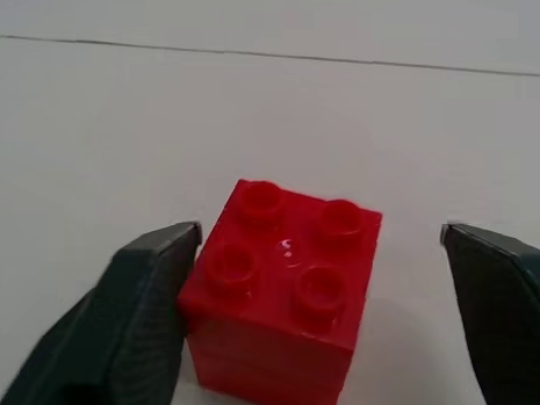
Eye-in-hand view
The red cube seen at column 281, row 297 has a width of 0.030 meters.
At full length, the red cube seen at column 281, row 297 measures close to 0.045 meters.
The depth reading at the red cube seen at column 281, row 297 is 0.082 meters.
